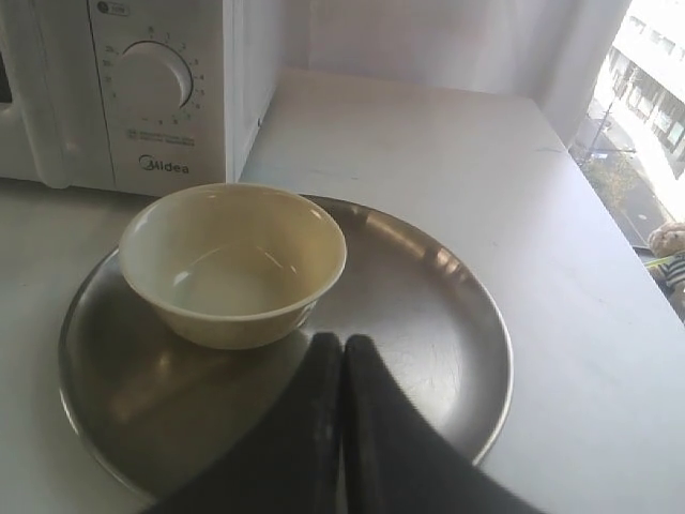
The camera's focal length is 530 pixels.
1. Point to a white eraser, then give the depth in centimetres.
not found
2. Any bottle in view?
no
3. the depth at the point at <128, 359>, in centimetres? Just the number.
29.5
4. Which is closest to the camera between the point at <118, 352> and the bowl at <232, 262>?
point at <118, 352>
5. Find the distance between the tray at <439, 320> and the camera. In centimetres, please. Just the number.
35.2
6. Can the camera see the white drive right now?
no
